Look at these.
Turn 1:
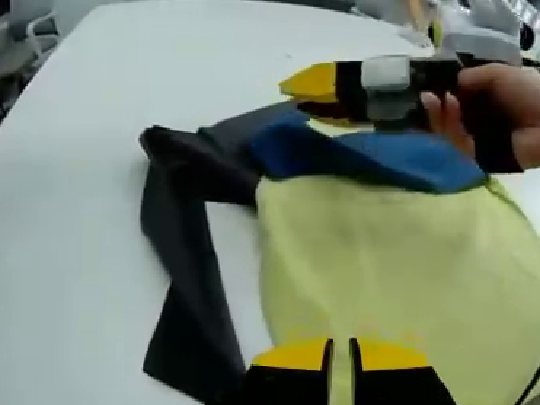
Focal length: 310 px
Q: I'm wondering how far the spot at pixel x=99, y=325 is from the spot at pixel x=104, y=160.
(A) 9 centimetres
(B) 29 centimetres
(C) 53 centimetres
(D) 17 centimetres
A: D
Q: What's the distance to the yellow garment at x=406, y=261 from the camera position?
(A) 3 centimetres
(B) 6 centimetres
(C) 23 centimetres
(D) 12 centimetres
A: C
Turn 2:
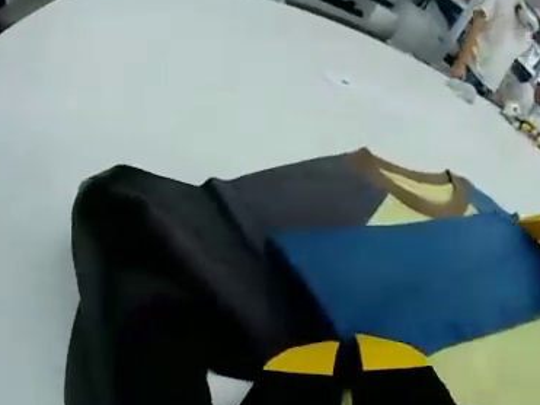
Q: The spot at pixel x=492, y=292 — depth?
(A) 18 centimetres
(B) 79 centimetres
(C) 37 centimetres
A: A
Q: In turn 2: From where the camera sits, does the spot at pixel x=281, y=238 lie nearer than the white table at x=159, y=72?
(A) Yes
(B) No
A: A
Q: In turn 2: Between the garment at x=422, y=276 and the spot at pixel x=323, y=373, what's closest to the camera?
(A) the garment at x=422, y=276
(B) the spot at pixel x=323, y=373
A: B
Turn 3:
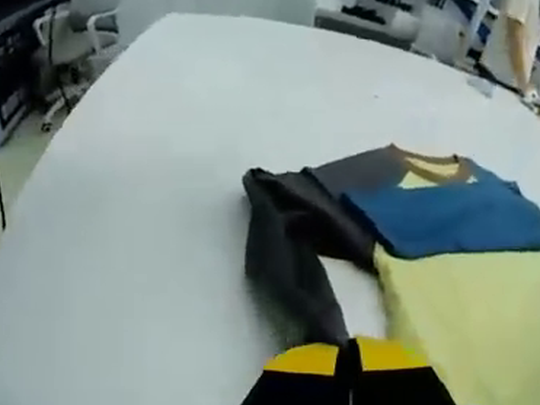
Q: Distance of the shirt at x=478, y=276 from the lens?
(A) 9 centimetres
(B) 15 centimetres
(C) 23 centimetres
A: C
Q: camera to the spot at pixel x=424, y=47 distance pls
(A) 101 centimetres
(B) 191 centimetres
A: B
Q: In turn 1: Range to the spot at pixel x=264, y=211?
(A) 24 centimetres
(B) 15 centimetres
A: A
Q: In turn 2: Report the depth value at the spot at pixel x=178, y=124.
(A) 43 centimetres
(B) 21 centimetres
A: B
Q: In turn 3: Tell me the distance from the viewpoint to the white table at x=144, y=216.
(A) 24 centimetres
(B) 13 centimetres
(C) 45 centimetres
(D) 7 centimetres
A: A
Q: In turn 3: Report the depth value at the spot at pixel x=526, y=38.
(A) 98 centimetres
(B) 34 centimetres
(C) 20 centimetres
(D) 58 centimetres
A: A
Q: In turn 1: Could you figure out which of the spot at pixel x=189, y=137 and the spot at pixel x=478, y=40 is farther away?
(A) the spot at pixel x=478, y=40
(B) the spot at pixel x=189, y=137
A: B
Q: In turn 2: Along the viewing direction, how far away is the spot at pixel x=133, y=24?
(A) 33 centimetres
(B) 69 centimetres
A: A
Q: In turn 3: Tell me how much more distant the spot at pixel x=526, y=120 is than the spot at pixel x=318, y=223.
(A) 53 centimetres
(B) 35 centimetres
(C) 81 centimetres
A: A
